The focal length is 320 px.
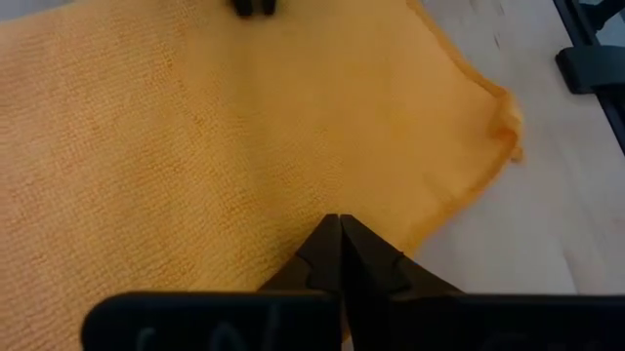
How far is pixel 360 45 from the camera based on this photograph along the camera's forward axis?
0.467ft

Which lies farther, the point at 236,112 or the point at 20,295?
the point at 236,112

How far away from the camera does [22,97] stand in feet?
0.329

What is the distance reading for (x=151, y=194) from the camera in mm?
100

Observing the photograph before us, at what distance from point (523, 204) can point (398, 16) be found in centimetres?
10.3

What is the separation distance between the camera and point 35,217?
9.0 centimetres

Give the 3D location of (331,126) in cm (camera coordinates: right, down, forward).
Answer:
(0.6, -2.1, 12.5)

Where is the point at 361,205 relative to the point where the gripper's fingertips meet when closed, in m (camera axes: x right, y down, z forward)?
(0.007, -0.009, 0.006)

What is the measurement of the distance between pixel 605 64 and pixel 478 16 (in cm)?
7.0

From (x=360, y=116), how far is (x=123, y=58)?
91 mm

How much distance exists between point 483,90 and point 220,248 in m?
0.133

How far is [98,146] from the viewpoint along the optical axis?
0.101 m

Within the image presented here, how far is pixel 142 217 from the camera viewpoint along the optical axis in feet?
0.317

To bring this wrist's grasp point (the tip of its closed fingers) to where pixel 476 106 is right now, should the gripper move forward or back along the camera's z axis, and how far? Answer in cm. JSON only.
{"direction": "forward", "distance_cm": 3.1}

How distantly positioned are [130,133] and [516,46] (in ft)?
0.588

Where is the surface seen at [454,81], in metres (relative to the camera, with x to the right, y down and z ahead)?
(0.064, -0.045, 0.144)

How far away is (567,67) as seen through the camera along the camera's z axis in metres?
0.157

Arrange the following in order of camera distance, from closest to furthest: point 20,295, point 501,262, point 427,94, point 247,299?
1. point 247,299
2. point 20,295
3. point 501,262
4. point 427,94

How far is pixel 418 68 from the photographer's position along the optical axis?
0.143 m

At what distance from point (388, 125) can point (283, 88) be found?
0.148 feet

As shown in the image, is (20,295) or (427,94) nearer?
(20,295)

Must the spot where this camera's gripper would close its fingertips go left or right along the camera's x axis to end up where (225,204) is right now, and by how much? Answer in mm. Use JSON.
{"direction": "left", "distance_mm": 40}

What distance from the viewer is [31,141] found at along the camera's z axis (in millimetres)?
97

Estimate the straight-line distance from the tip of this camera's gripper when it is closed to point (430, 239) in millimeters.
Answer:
32

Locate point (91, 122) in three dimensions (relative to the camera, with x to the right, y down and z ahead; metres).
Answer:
(-0.074, -0.019, 0.103)

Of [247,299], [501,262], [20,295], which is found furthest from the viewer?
[501,262]

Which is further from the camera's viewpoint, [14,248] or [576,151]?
[576,151]
